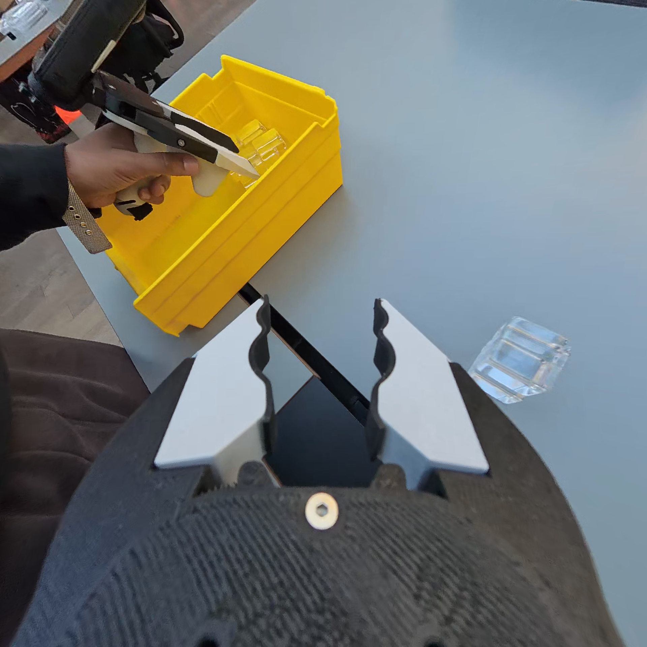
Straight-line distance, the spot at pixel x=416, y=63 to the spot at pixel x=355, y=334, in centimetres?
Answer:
About 42.8 centimeters
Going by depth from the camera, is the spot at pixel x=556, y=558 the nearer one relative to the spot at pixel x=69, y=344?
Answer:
Yes
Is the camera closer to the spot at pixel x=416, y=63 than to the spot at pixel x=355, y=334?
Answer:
No
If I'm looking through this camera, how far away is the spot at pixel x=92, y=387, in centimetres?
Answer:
About 27.5 centimeters
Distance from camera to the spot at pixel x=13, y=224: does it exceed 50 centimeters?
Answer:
No
